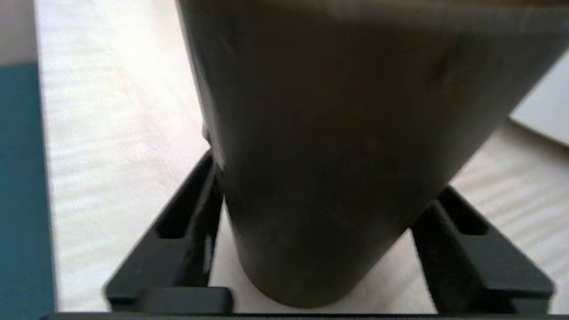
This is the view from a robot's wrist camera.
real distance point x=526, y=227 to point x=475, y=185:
3.4cm
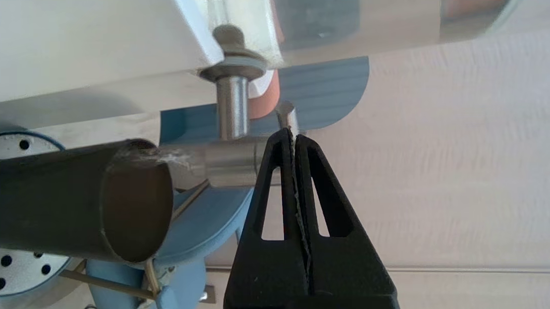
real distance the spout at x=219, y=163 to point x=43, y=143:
19.8cm
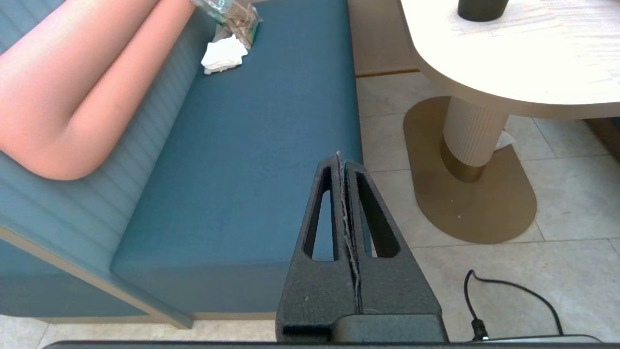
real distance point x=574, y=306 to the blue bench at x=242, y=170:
92.4cm
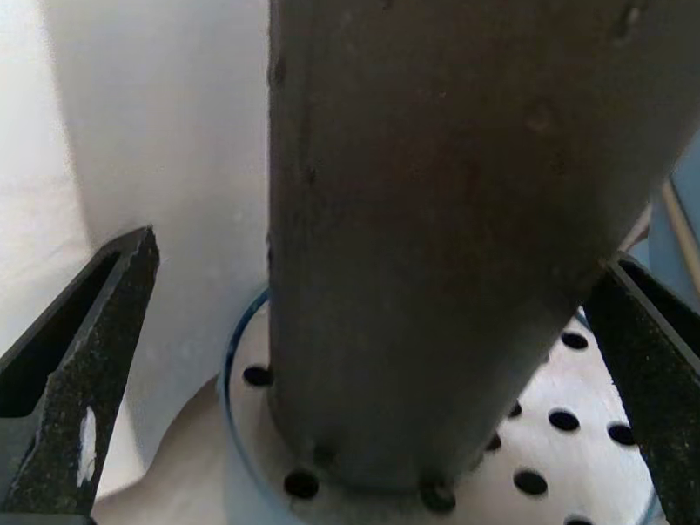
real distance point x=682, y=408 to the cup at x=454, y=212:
4.5cm
